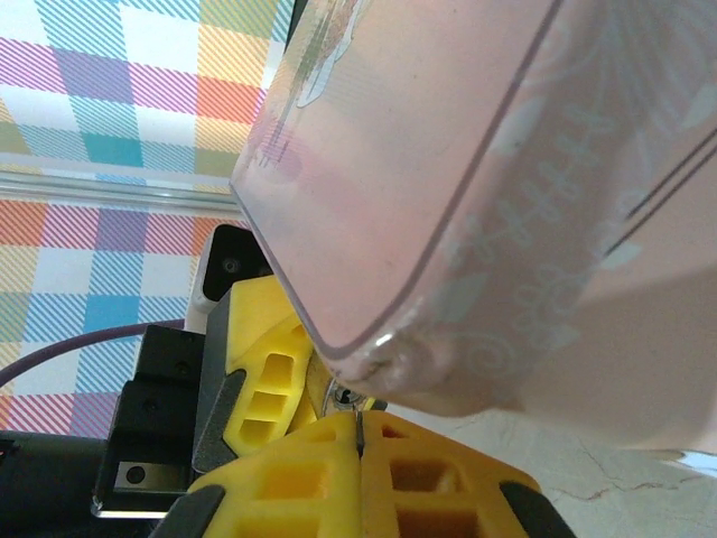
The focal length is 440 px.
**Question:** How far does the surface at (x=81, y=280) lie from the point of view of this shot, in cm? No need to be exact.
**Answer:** About 80 cm

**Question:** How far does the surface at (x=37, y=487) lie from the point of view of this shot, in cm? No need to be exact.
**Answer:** About 18 cm

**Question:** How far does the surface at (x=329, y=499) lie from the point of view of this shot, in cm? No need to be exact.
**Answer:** About 6 cm

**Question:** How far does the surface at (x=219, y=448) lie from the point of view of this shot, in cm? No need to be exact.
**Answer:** About 14 cm

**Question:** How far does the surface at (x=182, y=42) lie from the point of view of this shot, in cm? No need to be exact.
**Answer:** About 56 cm

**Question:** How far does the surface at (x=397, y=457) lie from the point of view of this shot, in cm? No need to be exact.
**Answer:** About 7 cm

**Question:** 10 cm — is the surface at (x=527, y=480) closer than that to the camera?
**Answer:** Yes

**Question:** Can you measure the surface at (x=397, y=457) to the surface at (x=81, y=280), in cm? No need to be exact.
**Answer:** About 89 cm

